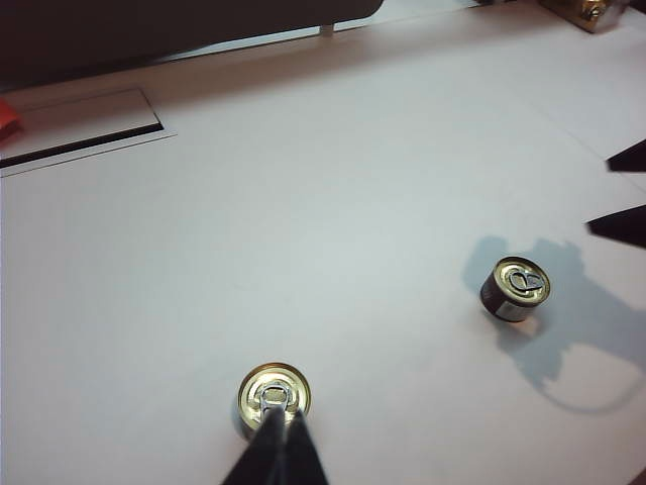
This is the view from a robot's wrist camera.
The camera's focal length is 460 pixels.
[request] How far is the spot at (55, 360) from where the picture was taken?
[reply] roughly 37.7 centimeters
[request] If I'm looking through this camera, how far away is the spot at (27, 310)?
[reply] roughly 40.1 centimeters
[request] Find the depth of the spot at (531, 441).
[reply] roughly 38.4 centimeters
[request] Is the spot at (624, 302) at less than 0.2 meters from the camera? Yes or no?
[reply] no
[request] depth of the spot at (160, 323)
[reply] roughly 40.9 centimeters
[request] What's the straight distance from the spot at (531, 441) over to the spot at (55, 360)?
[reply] roughly 39.9 centimeters
